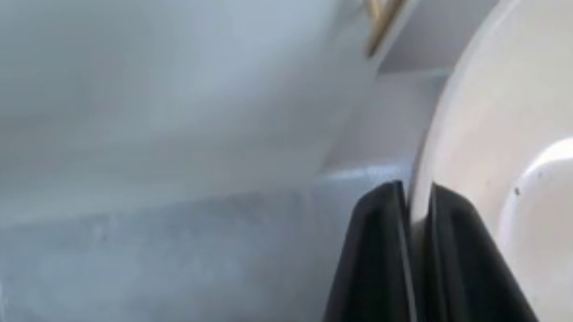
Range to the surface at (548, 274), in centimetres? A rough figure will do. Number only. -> 17
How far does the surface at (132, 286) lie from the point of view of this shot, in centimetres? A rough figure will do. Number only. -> 92
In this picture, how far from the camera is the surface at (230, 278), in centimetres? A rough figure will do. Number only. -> 94
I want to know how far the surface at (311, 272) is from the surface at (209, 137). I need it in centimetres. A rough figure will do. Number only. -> 39
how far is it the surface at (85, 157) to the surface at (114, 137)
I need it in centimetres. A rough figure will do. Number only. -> 5
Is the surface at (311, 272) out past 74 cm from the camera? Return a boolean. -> True
